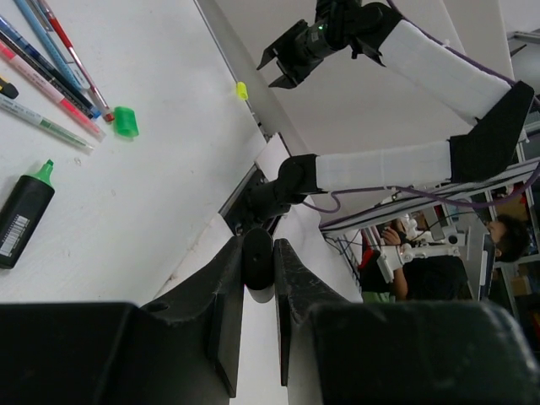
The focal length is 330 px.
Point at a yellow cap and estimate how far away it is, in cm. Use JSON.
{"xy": [240, 86], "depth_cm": 72.1}
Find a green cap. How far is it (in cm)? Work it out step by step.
Pixel: (126, 126)
Endpoints: (126, 107), (126, 137)
Apparent size = 137 - 107 = 30 px
Physical size ≈ 3.5 cm
Distance from the camera = focal length · physical size / apparent size = 330 · 3.5 / 30 = 38.5 cm
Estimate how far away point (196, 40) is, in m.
0.62
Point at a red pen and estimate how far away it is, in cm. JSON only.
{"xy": [102, 105], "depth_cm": 37.0}
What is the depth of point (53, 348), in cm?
3.2
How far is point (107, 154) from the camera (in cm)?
36.4
